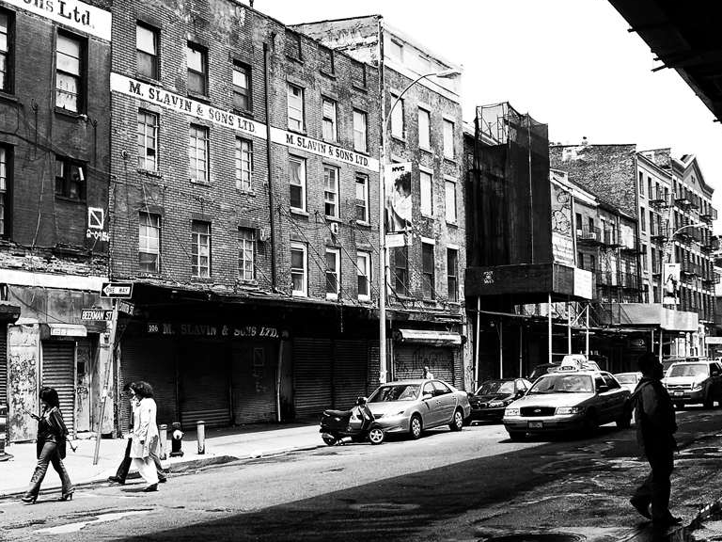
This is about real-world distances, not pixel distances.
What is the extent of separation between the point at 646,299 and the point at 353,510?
6197 centimetres

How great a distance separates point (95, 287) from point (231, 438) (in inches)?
208

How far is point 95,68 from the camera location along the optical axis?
2457cm

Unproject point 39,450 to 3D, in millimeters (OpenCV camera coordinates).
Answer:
(-4647, 2584, 13552)

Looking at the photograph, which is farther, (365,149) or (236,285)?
(365,149)

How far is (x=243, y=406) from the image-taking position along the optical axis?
2907 cm

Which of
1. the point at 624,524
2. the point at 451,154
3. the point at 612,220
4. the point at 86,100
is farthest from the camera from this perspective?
the point at 612,220

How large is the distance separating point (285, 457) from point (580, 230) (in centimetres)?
4130

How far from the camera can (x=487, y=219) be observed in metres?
45.0

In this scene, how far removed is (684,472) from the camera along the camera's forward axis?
47.1ft

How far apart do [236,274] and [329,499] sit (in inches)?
661

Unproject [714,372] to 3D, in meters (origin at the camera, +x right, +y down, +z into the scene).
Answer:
(12.47, 3.56, 33.37)

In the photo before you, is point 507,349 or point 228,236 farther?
point 507,349

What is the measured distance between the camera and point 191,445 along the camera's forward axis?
2283cm

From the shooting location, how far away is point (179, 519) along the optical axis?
1117cm

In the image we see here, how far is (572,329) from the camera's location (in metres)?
51.3

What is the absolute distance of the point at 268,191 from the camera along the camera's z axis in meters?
30.5

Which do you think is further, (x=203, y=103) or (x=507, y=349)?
(x=507, y=349)

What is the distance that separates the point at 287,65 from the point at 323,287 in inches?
300

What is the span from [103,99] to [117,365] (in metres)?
6.94

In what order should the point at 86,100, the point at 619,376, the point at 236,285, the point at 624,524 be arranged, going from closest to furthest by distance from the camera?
1. the point at 624,524
2. the point at 86,100
3. the point at 236,285
4. the point at 619,376

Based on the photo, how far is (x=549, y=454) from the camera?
57.6 ft

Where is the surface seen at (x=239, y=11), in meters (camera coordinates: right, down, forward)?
(-3.84, -8.16, 30.02)
